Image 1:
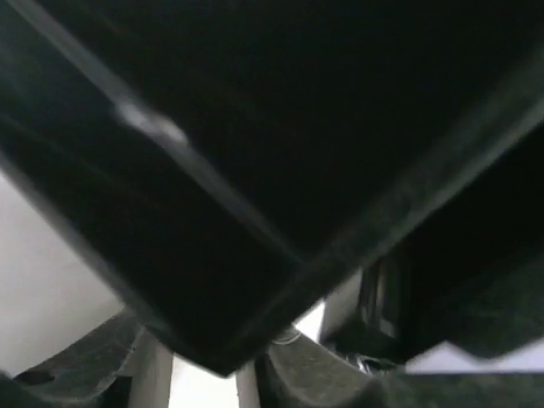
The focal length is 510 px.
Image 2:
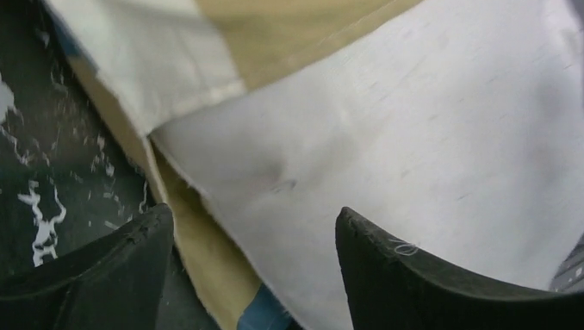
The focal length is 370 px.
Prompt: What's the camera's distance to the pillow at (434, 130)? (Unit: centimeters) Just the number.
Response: 19.5

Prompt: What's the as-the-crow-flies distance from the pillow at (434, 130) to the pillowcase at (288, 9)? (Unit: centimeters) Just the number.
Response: 9.6

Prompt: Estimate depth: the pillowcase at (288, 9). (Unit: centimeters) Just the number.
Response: 15.5

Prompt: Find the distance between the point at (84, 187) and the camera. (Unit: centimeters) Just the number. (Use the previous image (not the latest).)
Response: 5.8

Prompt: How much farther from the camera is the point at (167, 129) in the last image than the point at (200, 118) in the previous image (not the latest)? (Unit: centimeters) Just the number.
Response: 14.5

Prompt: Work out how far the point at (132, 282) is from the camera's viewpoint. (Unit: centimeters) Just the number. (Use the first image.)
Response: 5.9

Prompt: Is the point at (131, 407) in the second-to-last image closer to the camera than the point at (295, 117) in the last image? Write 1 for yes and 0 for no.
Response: 1

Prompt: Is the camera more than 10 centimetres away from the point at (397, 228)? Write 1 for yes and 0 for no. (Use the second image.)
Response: 1

